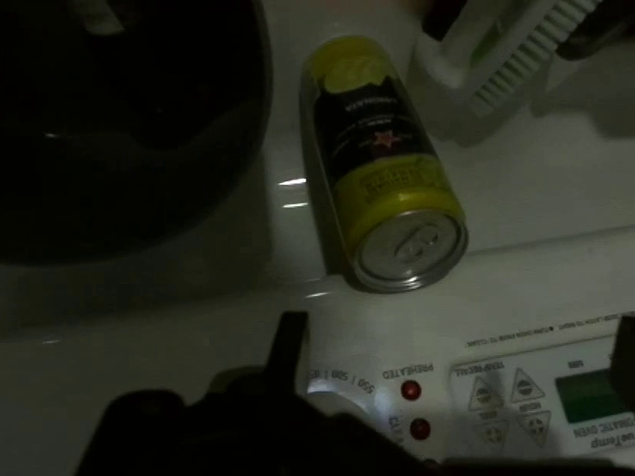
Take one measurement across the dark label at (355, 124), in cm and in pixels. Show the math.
True size ≈ 4.8 cm
Opposite edges: (317, 137), (410, 107)
Size in pixels = √((410 - 317)² + (137 - 107)²) = 98 px
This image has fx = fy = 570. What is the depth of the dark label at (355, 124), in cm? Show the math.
Depth = focal length × true size / size in pixels = 570 × 4.8 / 98 = 27.9 cm
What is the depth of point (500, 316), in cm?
27.2
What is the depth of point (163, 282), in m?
0.352
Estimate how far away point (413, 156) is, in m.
0.249
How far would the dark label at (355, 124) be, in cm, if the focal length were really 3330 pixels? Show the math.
Depth = focal length × true size / size in pixels = 3330 × 4.8 / 98 = 163.1 cm
